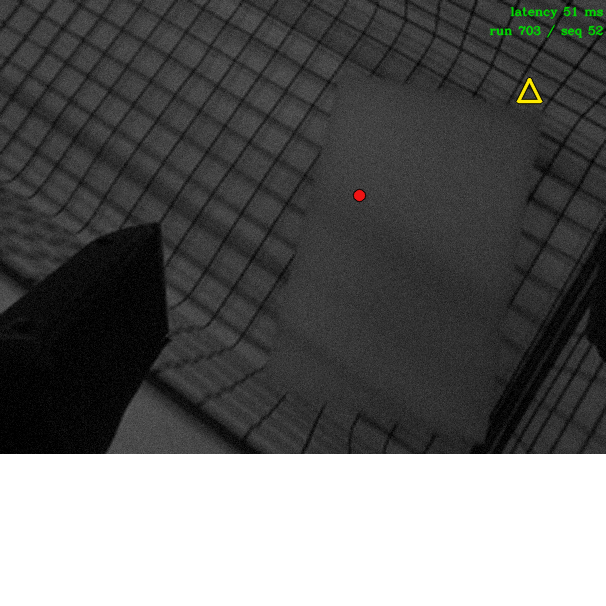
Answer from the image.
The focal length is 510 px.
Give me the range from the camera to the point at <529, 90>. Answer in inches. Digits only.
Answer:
7.7
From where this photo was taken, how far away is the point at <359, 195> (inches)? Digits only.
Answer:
6.3
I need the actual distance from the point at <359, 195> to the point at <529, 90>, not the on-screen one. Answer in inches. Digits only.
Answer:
3.7
